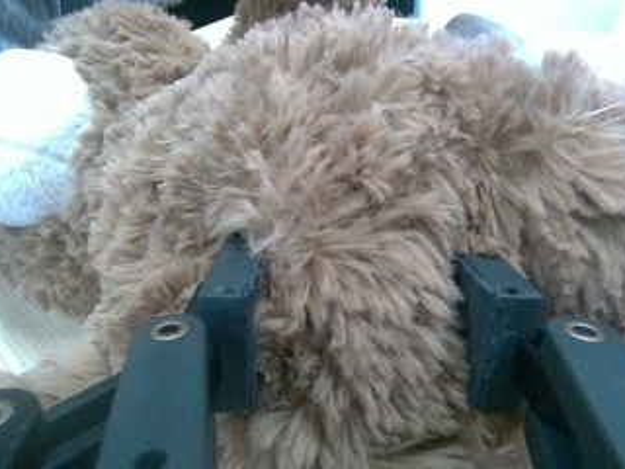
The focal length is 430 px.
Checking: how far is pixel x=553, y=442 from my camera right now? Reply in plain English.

Approximately 6.4 centimetres.

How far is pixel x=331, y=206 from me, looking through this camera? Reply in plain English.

8.1 centimetres or so.

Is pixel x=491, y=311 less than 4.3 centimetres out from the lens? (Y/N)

N

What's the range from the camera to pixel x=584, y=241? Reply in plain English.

Its depth is about 8.3 centimetres.

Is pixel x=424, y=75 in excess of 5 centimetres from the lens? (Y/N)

Y

